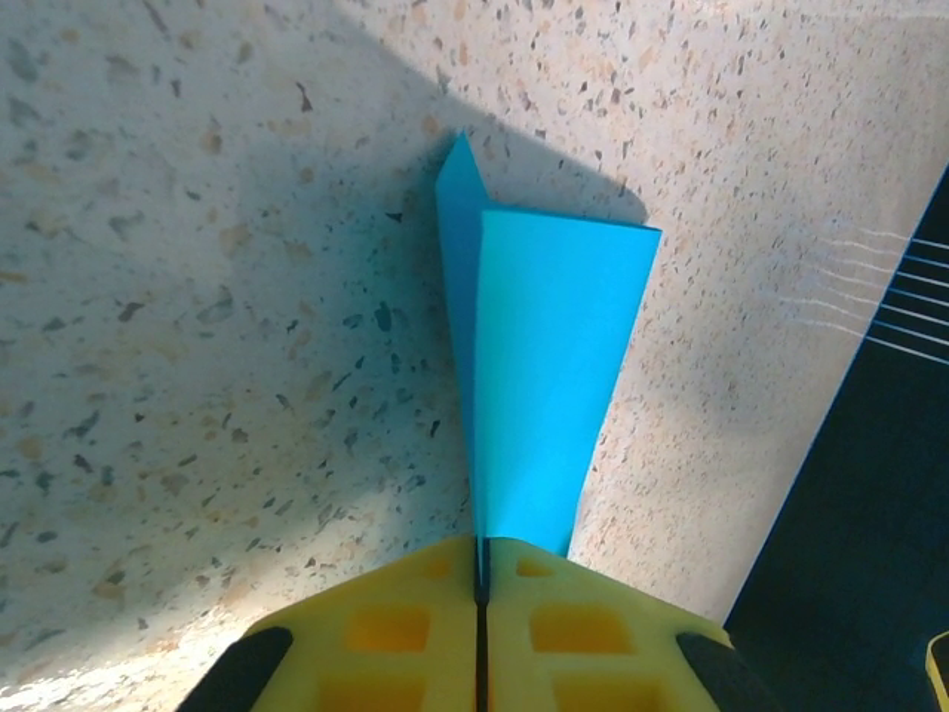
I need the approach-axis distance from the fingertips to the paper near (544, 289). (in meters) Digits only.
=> 0.039
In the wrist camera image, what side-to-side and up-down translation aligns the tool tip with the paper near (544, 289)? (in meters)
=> 0.012 to the right and 0.033 up
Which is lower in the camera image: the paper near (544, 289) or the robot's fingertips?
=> the robot's fingertips
